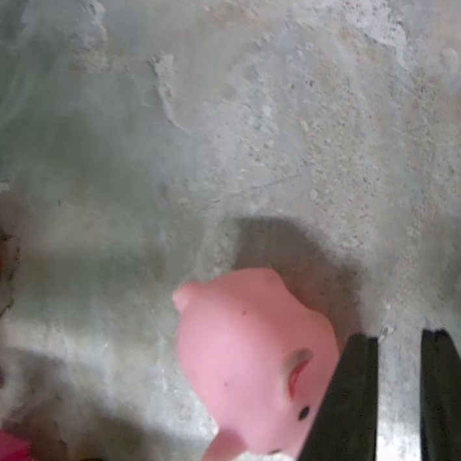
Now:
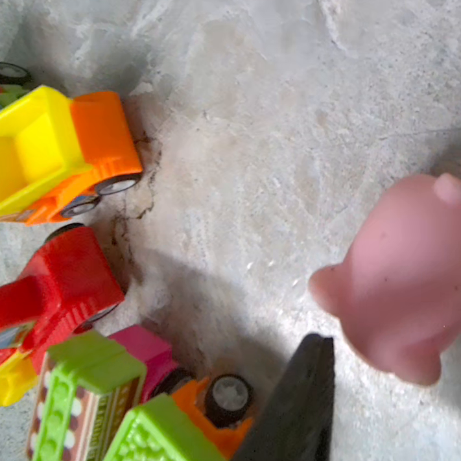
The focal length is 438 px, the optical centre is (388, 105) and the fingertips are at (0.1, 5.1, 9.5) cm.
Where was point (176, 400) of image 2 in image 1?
out of view
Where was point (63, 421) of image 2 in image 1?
out of view
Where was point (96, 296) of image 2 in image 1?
out of view
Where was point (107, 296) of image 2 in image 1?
out of view
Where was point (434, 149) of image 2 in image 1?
[259, 203]
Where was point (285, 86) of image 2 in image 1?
[131, 166]
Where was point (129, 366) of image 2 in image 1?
out of view
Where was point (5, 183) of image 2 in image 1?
out of view
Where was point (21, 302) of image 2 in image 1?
out of view
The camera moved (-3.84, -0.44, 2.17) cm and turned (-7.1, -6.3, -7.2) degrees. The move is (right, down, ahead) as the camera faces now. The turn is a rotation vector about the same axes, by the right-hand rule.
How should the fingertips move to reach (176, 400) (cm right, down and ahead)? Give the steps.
Match in image 1: out of view, so can't triangulate
Depth by eye ~ 12.1 cm
Right of the camera ~ -5.9 cm
Down from the camera ~ 7.6 cm
From the fingertips = (right, down, depth) - fingertips = (-5.9, 7.6, 12.1) - (0.1, 5.1, 9.5) = (-6.0, 2.5, 2.6) cm
Between the fingers? no
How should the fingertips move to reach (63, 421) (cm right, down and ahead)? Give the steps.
Match in image 1: out of view, so can't triangulate
Depth by eye ~ 11.4 cm
Right of the camera ~ -8.5 cm
Down from the camera ~ 7.7 cm
From the fingertips = (right, down, depth) - fingertips = (-8.5, 7.7, 11.4) - (0.1, 5.1, 9.5) = (-8.6, 2.6, 1.9) cm
Between the fingers? no
